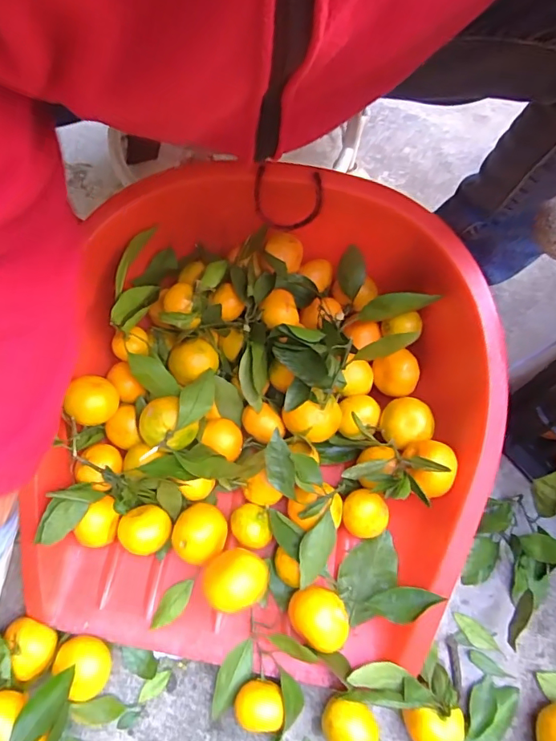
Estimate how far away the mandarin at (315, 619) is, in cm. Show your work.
Edges: (319, 585), (319, 652)
Real span ≈ 6.4 cm
Span in pixels = 652 − 585 = 67 px
Focal length ≈ 480 px
Depth = focal length × real span ÷ span in pixels = 480 × 6.4 ÷ 67 = 45.9 cm
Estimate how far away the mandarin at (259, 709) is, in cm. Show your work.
Edges: (258, 678), (258, 733)
Real span ≈ 5.1 cm
Span in pixels = 733 − 678 = 55 px
Depth = focal length × real span ÷ span in pixels = 480 × 5.1 ÷ 55 = 44.5 cm
